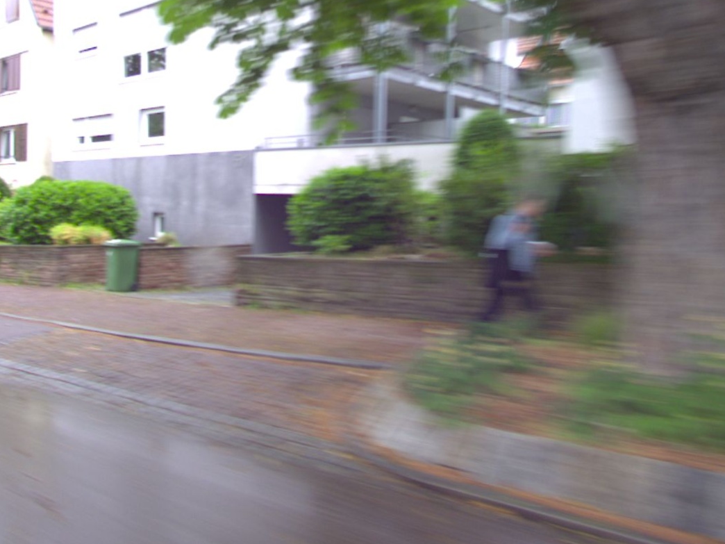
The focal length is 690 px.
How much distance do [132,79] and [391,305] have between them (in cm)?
1397

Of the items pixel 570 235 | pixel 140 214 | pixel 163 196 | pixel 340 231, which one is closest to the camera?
pixel 570 235

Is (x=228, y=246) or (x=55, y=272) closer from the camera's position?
(x=55, y=272)

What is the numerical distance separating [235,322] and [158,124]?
12550 millimetres

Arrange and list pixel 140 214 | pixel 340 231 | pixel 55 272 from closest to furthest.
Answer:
pixel 340 231
pixel 55 272
pixel 140 214

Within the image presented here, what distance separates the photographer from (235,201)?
1713 cm

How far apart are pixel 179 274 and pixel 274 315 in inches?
208

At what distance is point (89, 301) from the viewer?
12.7 metres

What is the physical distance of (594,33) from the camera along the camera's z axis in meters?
4.92

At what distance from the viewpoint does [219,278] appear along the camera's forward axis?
1599cm

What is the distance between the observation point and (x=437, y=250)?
1193 cm

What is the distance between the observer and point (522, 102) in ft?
75.4

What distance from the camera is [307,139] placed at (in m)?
18.0

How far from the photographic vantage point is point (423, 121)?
65.8 ft

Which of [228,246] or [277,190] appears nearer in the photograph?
[277,190]

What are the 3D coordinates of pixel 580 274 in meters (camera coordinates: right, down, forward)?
(2.42, 0.01, 8.18)

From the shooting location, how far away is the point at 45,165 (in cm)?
2348

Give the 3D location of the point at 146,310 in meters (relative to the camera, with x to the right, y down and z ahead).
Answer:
(-3.71, 0.65, 11.65)

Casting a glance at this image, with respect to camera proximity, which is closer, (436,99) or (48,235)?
(48,235)

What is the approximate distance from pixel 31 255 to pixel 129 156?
5.91m

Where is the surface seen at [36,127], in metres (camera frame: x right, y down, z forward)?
(-11.66, -4.98, 23.34)

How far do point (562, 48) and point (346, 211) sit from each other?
594 cm

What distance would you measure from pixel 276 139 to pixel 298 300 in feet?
25.1
